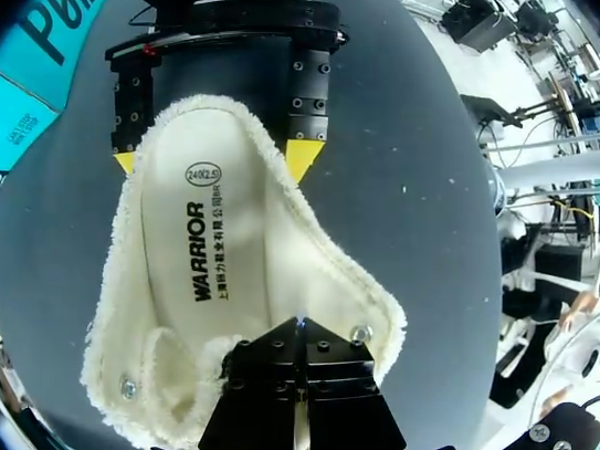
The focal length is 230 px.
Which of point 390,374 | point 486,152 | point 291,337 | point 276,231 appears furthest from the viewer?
point 486,152

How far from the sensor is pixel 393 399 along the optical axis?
15.0cm

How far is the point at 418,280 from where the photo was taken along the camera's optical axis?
15.3 centimetres

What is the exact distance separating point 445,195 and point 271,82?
0.155 meters

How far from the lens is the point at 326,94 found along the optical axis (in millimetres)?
105

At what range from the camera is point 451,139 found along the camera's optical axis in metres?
0.162

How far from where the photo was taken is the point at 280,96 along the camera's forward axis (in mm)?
141

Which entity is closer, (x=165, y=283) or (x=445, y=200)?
(x=165, y=283)

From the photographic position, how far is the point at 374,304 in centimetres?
9.5

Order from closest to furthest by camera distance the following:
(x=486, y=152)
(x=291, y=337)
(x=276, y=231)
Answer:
1. (x=291, y=337)
2. (x=276, y=231)
3. (x=486, y=152)

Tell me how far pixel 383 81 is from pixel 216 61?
13.0cm

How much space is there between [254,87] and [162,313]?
0.149m

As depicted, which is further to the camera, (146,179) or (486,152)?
(486,152)

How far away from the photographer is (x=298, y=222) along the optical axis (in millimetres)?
104

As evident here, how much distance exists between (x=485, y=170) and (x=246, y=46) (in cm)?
23.5

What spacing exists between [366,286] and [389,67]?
17.7cm

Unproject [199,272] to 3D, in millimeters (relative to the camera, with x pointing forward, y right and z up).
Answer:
(106, -49, -23)

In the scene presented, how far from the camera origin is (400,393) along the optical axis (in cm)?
15.1

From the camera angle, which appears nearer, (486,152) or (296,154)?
(296,154)

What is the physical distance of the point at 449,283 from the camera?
0.519ft

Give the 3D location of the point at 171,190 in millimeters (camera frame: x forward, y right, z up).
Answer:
(99, -61, 17)

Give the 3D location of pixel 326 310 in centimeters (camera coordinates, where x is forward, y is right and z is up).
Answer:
(10.3, 1.2, -3.9)

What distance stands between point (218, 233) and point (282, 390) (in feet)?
0.247
